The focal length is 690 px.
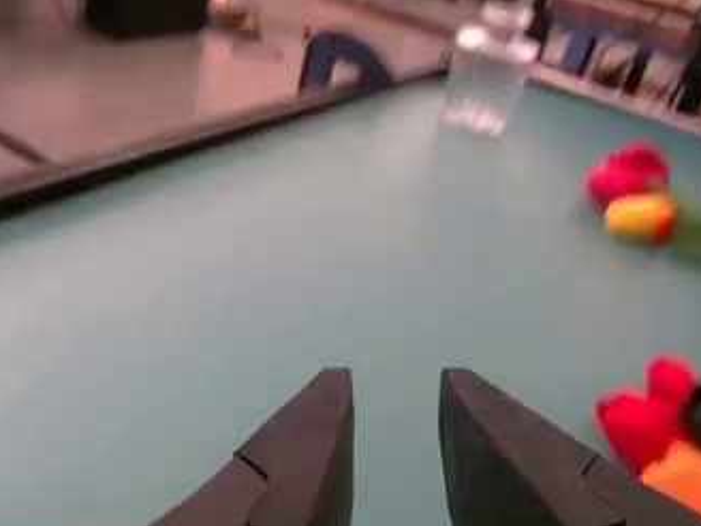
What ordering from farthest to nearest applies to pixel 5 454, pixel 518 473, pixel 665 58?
pixel 665 58 > pixel 5 454 > pixel 518 473

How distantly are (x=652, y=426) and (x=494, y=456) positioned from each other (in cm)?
22.7

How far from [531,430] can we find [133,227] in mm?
336

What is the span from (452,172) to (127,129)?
7.551ft

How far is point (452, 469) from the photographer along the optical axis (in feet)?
0.30

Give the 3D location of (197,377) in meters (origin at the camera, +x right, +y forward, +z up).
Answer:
(-0.065, 0.292, -0.049)

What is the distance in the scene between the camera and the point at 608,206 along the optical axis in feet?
1.71

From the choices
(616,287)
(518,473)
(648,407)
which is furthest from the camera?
(616,287)

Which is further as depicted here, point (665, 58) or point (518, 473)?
point (665, 58)

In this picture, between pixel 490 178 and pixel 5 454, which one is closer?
pixel 5 454

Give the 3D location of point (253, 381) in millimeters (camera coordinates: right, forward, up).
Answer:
(-42, 296, -51)

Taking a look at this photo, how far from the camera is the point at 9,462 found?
238mm

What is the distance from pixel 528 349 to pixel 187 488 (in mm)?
189

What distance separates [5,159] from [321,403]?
2431 mm

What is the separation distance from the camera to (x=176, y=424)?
268mm

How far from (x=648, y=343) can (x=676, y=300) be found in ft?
0.20

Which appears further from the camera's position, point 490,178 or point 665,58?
point 665,58

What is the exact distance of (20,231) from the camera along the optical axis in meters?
0.36

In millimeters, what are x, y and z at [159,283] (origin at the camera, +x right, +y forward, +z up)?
(-96, 345, -10)

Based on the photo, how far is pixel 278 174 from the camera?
477 millimetres

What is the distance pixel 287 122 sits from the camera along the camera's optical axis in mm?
552

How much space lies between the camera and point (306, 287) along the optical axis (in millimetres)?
365

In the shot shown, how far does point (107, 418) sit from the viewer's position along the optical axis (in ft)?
0.87
